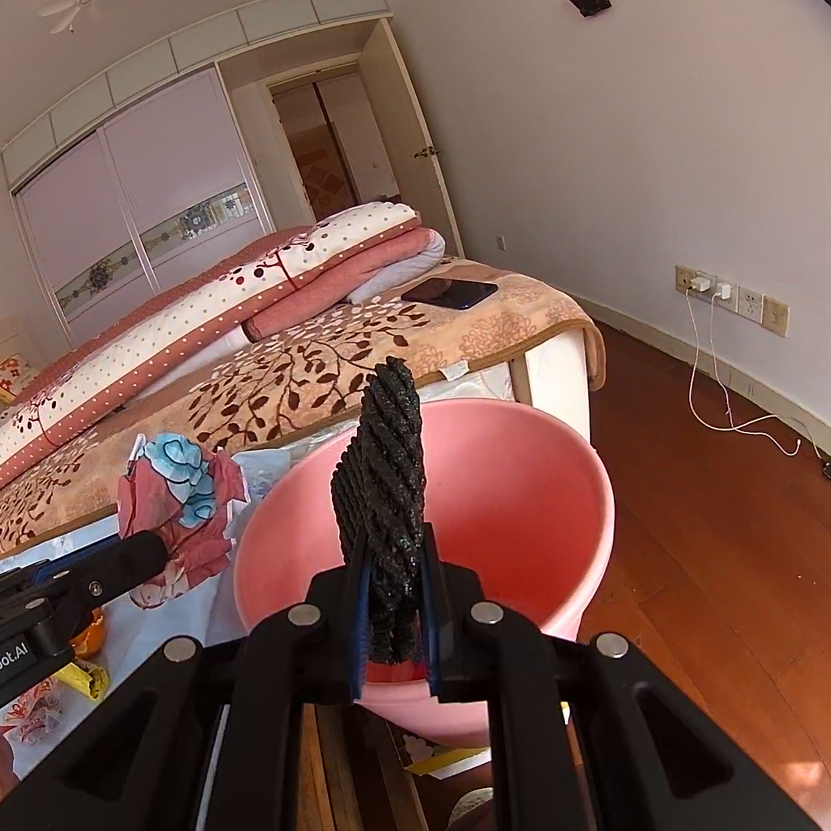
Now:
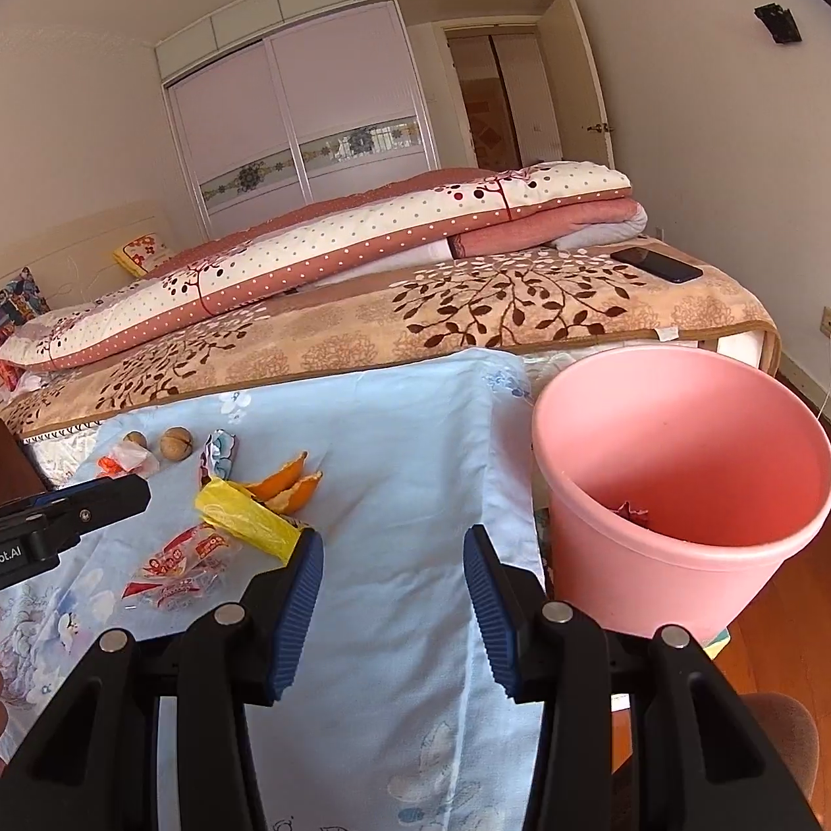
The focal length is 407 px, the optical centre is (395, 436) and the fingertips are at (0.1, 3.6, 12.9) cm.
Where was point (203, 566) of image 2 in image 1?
[42, 707]
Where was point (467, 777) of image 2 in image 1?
out of view
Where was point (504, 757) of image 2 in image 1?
out of view
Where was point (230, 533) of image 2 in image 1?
[53, 679]
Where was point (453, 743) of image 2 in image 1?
out of view
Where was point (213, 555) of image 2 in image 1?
[45, 697]
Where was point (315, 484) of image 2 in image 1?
[103, 628]
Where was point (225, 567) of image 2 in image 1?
[56, 706]
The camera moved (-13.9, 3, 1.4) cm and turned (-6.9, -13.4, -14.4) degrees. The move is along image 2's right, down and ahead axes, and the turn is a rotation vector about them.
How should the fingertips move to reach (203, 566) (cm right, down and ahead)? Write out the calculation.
Match in image 1: (42, 707)
Lens distortion: too large to triangulate
Estimated depth ≈ 22.9 cm
Right of the camera ≈ -12.3 cm
Down from the camera ≈ 8.3 cm
Offset = (right, down, depth) - fingertips = (-12.3, 8.3, 22.9) - (0.1, 3.6, 12.9) = (-12.4, 4.7, 10.0) cm
If I closed now, would that point be between the fingertips? no
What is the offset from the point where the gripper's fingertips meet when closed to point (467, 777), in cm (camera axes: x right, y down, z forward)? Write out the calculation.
Match in image 1: out of view, so can't triangulate
Estimated depth ≈ 11.4 cm
Right of the camera ≈ 2.8 cm
Down from the camera ≈ 13.2 cm
Offset = (right, down, depth) - fingertips = (2.8, 13.2, 11.4) - (0.1, 3.6, 12.9) = (2.7, 9.6, -1.5) cm
If I closed now, would that point be between the fingertips? no
